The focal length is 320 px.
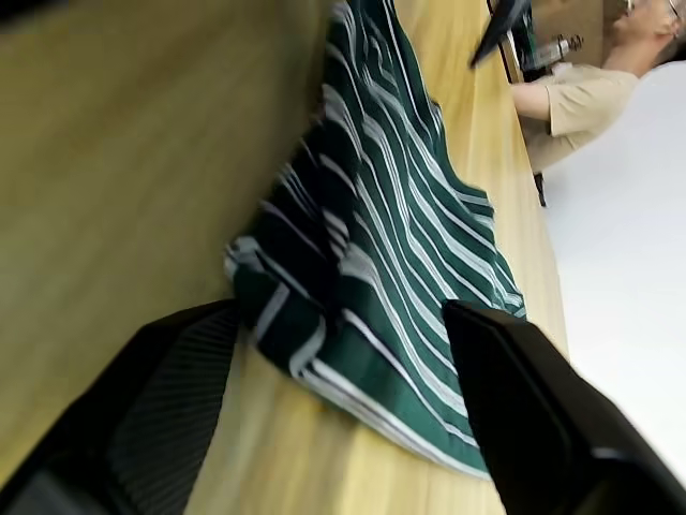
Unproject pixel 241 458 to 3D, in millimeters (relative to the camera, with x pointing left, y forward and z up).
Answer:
(29, 93, -51)

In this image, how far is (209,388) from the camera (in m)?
0.08

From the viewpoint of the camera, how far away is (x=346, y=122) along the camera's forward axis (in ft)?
0.47

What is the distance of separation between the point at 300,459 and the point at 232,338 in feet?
0.16

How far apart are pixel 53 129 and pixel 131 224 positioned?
0.03 metres

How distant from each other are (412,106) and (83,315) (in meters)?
0.23

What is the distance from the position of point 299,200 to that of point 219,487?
0.09 metres

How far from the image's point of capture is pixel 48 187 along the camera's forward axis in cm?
7.4

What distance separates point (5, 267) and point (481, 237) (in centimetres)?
27.5

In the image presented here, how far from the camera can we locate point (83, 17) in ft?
0.28

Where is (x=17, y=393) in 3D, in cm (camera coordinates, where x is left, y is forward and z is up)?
(6.6, 6.4, -2.3)

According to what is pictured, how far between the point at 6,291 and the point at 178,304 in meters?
0.03

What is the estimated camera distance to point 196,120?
0.347 feet

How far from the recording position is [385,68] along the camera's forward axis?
20.6 centimetres

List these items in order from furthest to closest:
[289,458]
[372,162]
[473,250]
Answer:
[473,250] → [372,162] → [289,458]

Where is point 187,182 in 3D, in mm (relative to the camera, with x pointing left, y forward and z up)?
(48, 99, 29)

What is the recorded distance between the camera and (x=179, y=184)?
97mm

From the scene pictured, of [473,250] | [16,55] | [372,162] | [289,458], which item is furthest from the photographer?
[473,250]

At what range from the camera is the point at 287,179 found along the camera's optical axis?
0.12 m

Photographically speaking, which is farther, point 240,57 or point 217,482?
point 240,57

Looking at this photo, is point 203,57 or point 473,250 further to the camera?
point 473,250

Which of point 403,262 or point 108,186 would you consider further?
point 403,262

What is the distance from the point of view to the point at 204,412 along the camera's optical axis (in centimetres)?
7.6
